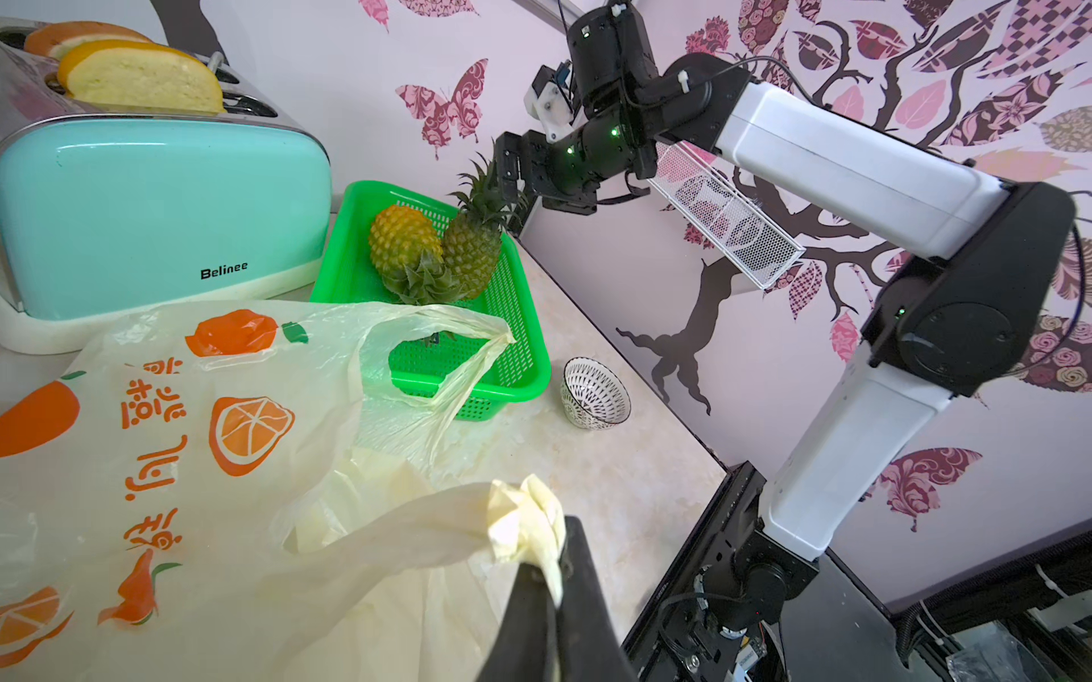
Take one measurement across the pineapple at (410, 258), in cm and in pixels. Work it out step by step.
Real span ≈ 9.5 cm
Edges: (378, 272), (442, 245)
Span in the image = √((442 - 378)² + (272 - 245)²) = 69 px
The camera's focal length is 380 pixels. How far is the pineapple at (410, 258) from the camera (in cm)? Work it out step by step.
Distance from the camera = focal length × real span / span in the image = 380 × 9.5 / 69 = 52.3 cm
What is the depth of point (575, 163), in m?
0.395
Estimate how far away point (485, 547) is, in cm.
8.0
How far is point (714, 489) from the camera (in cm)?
62.7
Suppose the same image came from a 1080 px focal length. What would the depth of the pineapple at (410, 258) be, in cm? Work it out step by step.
Distance from the camera = focal length × real span / span in the image = 1080 × 9.5 / 69 = 148.7 cm
